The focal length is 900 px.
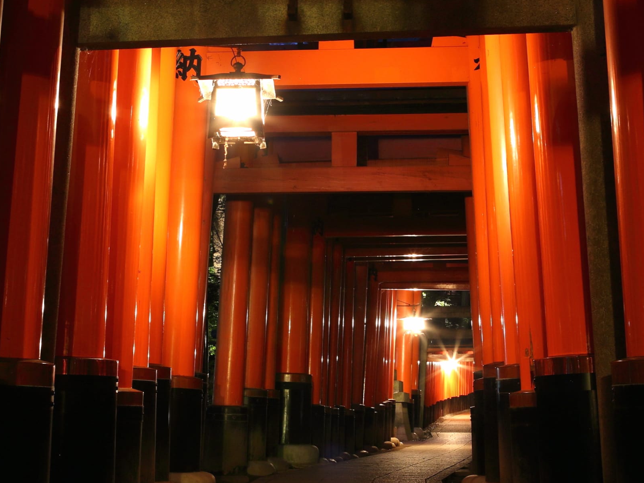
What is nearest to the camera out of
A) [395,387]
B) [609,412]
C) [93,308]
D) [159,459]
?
[609,412]

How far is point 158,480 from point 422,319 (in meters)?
18.6

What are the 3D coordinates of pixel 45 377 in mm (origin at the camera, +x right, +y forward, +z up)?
(-1459, 4682, -716)

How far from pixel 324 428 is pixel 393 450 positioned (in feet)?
19.8

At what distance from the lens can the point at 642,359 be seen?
4186 millimetres

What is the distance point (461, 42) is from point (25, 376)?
8206 mm

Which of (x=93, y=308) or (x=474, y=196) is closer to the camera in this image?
(x=93, y=308)

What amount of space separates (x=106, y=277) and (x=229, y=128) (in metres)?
1.82

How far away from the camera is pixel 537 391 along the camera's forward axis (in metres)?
5.48

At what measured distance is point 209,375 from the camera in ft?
73.1

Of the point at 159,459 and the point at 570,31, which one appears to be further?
the point at 159,459

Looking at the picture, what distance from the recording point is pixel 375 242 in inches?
701

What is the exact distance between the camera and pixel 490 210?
8898 mm

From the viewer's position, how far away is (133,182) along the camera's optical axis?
6.80 m

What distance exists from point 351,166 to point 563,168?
6.73 metres

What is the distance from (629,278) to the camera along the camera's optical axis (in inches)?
172

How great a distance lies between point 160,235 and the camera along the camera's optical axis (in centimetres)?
867

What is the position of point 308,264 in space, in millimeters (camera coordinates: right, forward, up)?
(-228, 15202, -383)

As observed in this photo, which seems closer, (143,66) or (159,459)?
(143,66)

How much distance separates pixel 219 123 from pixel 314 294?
8.99 m

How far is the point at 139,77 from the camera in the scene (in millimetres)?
6885

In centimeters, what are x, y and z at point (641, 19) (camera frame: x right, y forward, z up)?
(158, 455, 110)

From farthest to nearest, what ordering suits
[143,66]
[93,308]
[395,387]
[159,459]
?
[395,387], [159,459], [143,66], [93,308]
